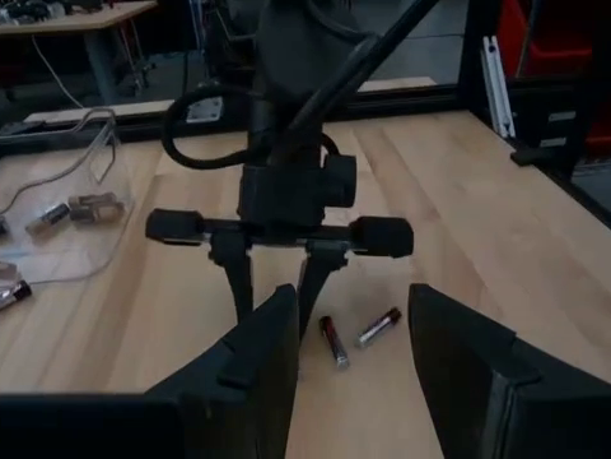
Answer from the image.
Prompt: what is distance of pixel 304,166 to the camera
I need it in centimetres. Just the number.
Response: 26.0

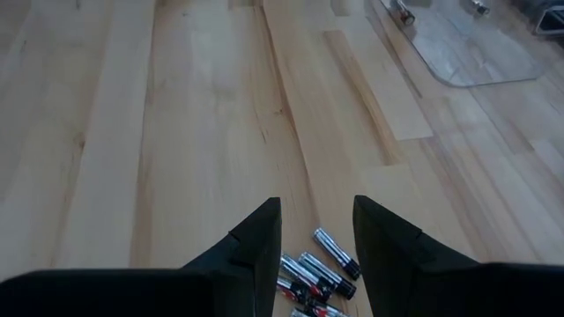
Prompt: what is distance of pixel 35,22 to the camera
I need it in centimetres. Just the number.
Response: 32.5

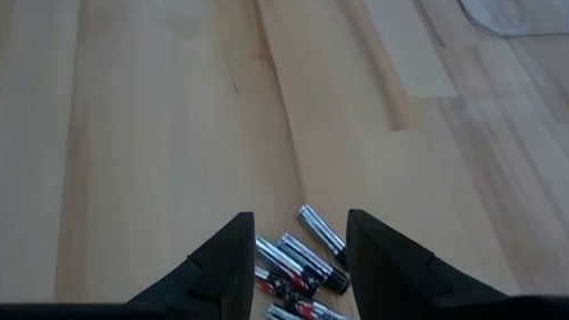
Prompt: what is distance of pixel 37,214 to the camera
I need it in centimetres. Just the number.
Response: 18.8

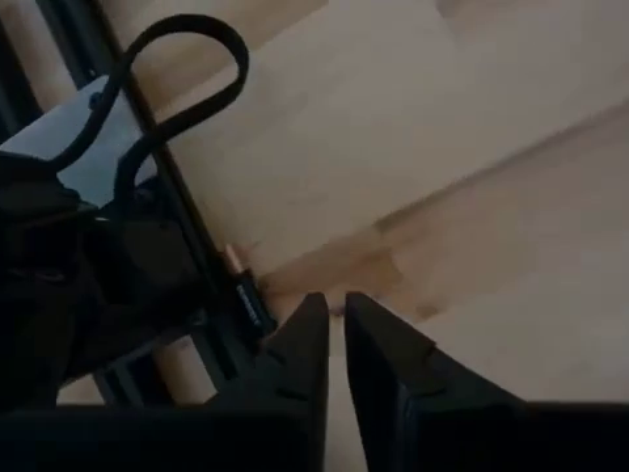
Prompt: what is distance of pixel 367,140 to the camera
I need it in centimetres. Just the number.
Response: 17.9

